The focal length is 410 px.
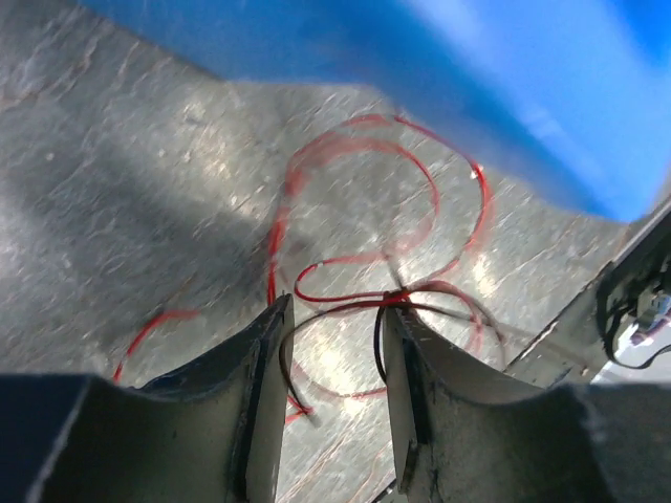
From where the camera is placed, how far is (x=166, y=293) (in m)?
0.132

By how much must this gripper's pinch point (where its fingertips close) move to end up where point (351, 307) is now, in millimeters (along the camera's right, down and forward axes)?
(7, 5, 30)

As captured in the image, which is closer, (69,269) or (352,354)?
(69,269)

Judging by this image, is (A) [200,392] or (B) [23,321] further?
(B) [23,321]

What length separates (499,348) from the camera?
0.870 ft

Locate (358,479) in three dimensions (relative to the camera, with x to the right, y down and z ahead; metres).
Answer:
(0.009, 0.123, 0.221)

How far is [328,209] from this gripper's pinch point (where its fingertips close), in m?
0.037

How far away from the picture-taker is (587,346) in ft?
1.128

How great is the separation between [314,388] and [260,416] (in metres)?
0.097

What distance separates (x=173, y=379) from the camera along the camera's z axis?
2.99 inches

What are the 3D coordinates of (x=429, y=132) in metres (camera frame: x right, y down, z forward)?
(0.037, -0.051, 0.174)

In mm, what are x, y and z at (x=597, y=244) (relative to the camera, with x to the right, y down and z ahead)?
(188, -6, 300)

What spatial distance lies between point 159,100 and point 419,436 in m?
0.108

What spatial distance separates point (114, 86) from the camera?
0.107m

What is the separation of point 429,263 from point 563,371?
8.36 inches

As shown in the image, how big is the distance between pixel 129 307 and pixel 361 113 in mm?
104

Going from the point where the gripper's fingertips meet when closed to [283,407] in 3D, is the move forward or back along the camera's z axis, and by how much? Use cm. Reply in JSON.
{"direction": "back", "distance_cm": 2.5}

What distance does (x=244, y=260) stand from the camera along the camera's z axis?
5.67 inches

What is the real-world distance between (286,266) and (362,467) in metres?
0.132

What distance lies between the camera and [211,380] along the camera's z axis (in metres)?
0.075

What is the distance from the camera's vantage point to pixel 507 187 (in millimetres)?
218

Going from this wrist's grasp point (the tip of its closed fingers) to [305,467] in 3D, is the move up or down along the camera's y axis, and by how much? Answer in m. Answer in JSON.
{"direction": "down", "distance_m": 0.083}

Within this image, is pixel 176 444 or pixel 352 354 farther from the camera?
pixel 352 354

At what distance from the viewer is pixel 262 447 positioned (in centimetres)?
9.1

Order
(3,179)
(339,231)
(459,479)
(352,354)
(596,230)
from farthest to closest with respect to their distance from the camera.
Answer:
1. (596,230)
2. (352,354)
3. (339,231)
4. (3,179)
5. (459,479)

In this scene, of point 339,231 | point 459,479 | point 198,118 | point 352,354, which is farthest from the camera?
point 352,354

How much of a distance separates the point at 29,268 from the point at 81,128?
0.040 meters
